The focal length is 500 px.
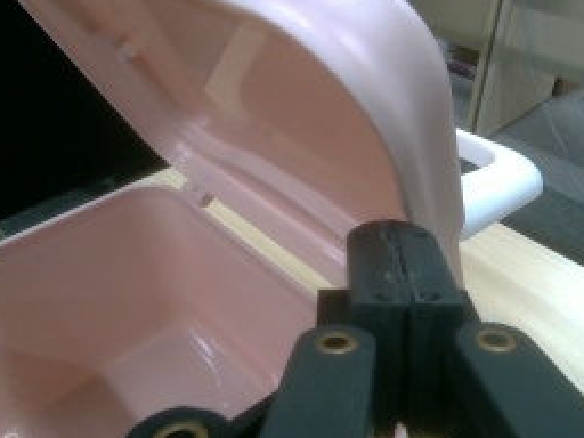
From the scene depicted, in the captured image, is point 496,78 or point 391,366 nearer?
point 391,366

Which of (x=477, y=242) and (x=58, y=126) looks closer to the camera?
(x=477, y=242)

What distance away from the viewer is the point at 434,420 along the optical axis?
7.6 centimetres

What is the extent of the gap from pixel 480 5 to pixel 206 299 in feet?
5.114

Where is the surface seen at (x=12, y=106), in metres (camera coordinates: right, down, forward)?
(-0.490, -0.199, 0.930)

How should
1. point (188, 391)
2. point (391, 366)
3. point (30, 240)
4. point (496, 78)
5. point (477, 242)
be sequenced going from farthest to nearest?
point (496, 78)
point (477, 242)
point (188, 391)
point (30, 240)
point (391, 366)

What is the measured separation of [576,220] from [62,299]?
59.02 inches

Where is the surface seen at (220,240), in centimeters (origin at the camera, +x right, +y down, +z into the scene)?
(-4.0, 1.2, 28.8)

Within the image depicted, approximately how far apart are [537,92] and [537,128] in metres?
0.167

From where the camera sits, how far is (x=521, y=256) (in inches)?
16.72

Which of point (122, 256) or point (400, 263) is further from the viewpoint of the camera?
point (122, 256)

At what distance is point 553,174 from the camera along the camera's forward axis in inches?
63.34

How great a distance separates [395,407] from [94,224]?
25.9 cm

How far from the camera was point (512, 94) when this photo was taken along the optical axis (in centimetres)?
176.7

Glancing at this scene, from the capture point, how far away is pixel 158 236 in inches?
12.91

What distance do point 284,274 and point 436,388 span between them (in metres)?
0.178

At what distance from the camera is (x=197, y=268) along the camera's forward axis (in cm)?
33.5

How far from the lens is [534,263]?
41.7 cm

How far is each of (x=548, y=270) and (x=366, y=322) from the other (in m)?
0.395

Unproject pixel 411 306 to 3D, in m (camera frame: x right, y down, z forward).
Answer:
(0.019, 0.014, 0.078)

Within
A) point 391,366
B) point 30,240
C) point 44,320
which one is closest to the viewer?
point 391,366

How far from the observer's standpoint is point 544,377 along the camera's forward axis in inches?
2.32

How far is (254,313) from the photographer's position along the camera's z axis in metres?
0.302
